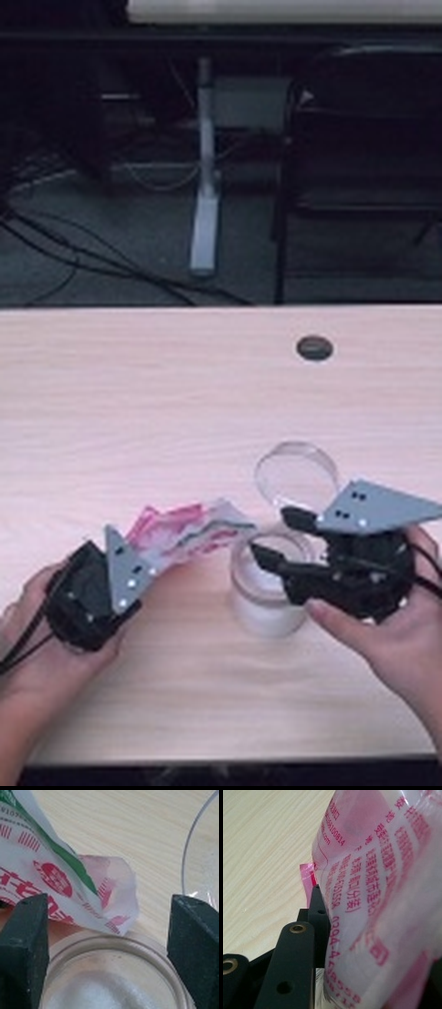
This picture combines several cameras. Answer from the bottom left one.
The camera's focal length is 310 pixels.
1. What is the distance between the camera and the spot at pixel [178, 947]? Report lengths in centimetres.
9.5
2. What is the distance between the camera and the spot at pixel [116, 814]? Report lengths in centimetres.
41.1
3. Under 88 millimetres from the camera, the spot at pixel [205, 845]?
nope
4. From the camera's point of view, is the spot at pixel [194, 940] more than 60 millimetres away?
yep
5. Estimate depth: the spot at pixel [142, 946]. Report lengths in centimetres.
15.5
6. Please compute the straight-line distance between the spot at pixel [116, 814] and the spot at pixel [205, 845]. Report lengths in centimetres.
28.7
